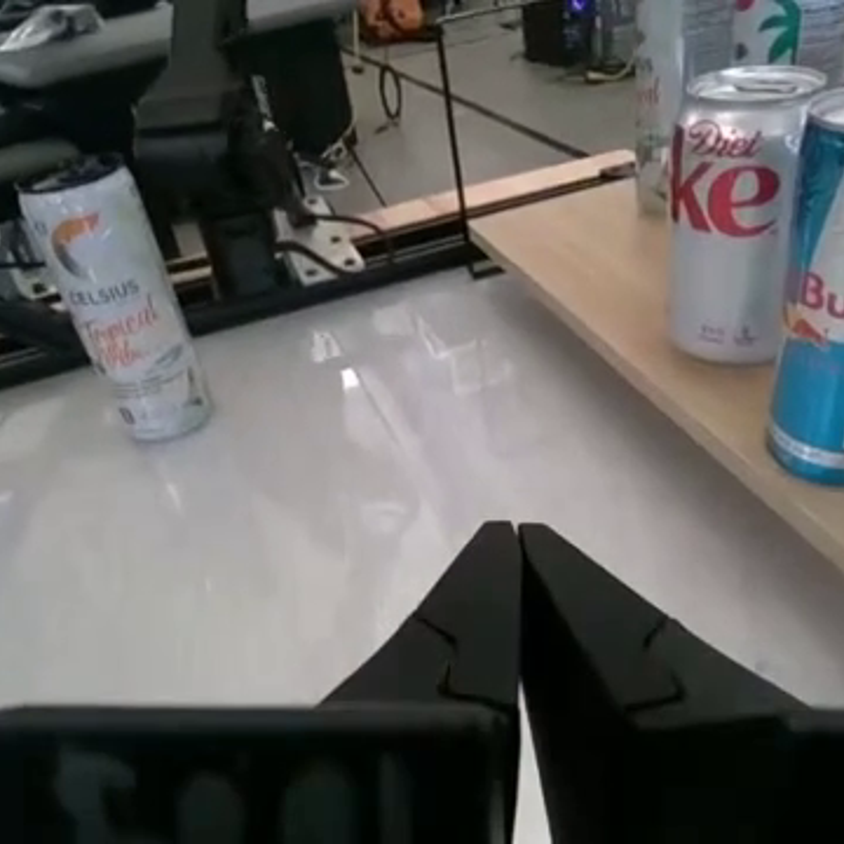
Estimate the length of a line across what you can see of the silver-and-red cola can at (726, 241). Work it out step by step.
Actual size ≈ 12.6 cm
Endpoints: (706, 360), (756, 67)
Apparent size = √((756 - 706)² + (360 - 67)²) = 297 px
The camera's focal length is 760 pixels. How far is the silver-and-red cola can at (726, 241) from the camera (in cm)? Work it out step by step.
Depth = focal length × actual size / apparent size = 760 × 12.6 / 297 = 32.2 cm
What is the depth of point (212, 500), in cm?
40.5
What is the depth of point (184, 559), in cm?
37.0
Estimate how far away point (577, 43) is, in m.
4.405
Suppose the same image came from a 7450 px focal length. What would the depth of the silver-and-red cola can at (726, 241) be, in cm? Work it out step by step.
Depth = focal length × actual size / apparent size = 7450 × 12.6 / 297 = 316.1 cm
